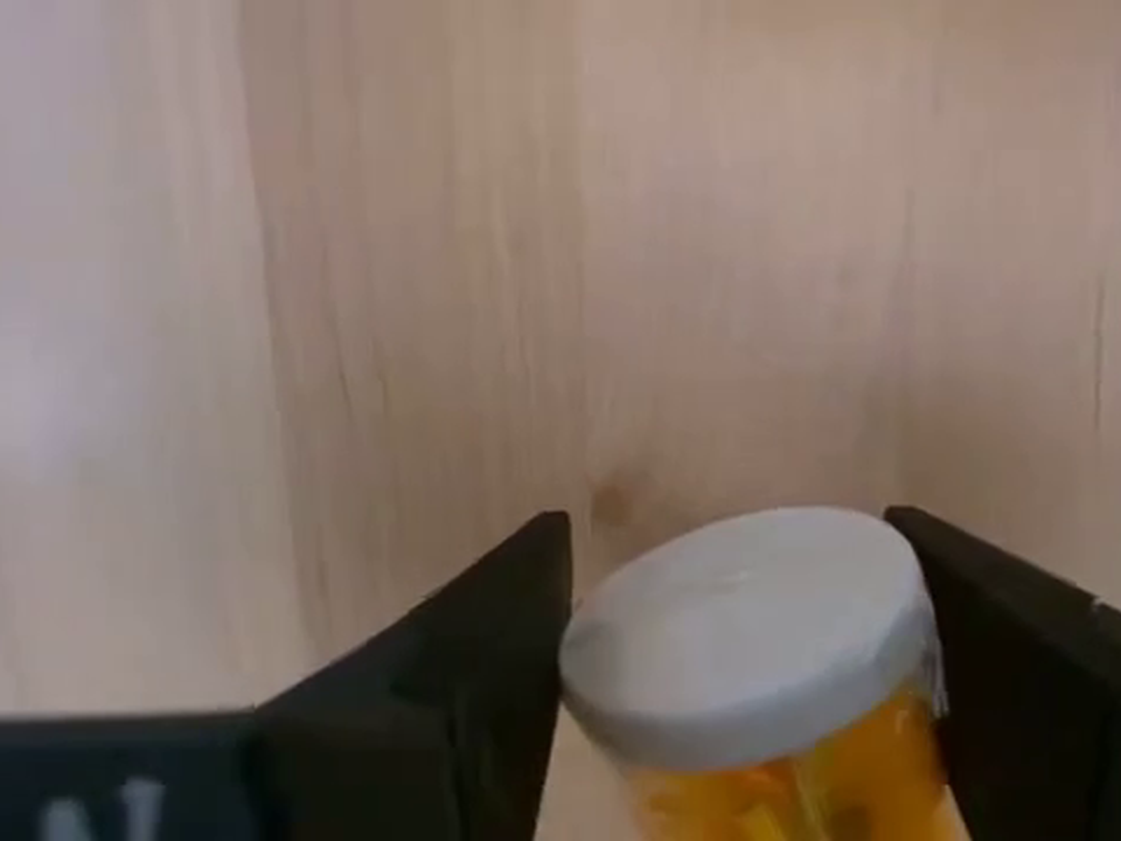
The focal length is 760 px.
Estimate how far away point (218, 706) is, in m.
0.122
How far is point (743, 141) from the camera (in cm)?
10.8
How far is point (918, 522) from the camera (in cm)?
10.2
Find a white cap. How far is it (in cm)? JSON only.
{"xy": [755, 631], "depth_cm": 8.4}
